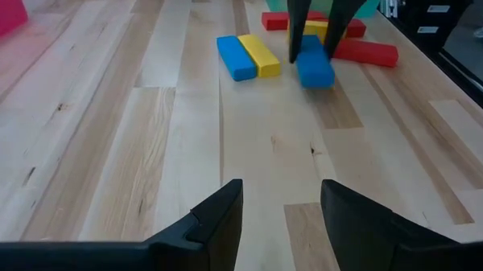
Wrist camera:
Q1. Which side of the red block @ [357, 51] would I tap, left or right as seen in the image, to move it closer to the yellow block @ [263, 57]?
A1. Right

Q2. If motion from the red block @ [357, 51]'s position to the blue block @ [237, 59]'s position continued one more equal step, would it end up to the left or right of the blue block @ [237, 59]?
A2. Left

